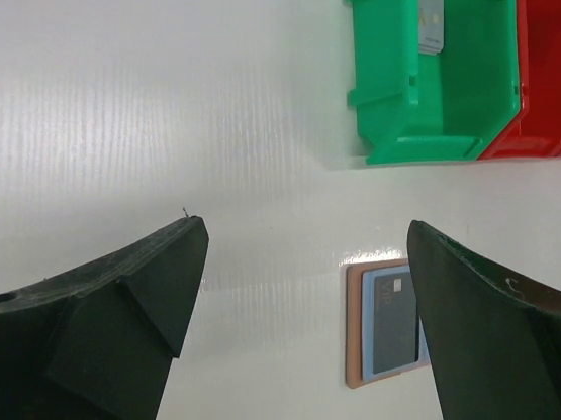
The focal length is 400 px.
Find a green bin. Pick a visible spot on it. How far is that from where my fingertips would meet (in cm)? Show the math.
Where the fingertips would meet: at (305, 224), depth ≈ 15.0 cm
Green bin: at (427, 107), depth ≈ 37.6 cm
Forward = object depth - fingertip depth = 37.6 - 15.0 = 22.6 cm
Right of the fingertips ≈ 10.9 cm
Down from the fingertips ≈ -8.7 cm
Distance = √(forward² + right² + down²) = √(22.6² + 10.9² + (-8.7)²) = 26.6 cm
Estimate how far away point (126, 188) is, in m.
0.257
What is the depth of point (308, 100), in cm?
32.0
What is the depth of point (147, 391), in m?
0.100
